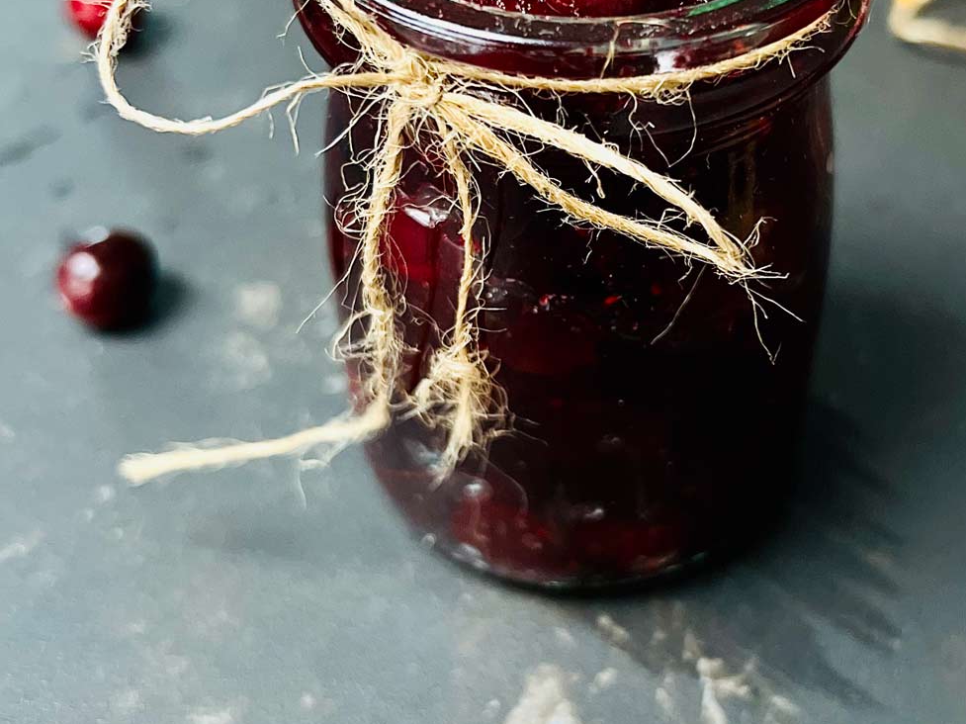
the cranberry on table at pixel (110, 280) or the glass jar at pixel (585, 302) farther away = cranberry on table
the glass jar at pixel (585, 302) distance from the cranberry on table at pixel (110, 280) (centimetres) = 10
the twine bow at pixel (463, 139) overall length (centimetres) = 8
